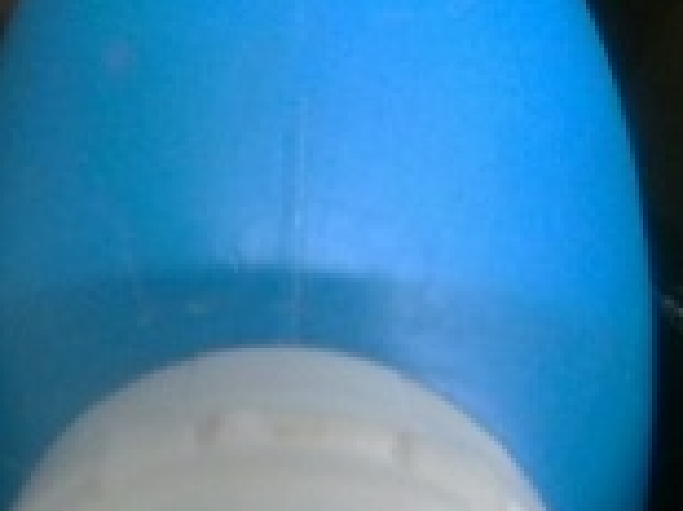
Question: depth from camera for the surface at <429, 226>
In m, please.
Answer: Around 0.074m

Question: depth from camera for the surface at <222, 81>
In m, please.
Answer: Around 0.072m

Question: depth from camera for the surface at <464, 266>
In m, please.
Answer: Around 0.075m

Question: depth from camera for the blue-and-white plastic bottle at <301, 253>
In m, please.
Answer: Around 0.072m

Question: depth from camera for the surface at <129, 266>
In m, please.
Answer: Around 0.072m

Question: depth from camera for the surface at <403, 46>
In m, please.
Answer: Around 0.075m

